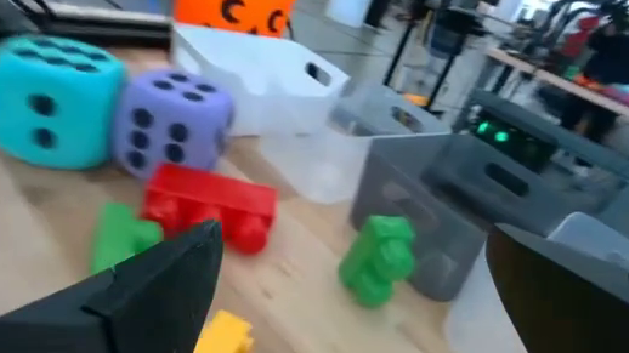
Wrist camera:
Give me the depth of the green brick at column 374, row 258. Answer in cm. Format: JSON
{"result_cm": 27.8}
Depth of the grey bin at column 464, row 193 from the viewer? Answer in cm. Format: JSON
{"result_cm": 48.0}
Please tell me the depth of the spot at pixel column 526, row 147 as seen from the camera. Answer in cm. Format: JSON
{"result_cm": 263.1}
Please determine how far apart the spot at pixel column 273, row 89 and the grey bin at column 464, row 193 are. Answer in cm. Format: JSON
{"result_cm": 26.0}
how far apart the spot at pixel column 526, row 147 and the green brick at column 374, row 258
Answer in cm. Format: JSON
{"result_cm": 274.3}
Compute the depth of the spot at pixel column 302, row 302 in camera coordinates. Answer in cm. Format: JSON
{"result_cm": 28.1}
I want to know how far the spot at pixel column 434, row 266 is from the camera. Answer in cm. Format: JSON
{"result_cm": 31.8}
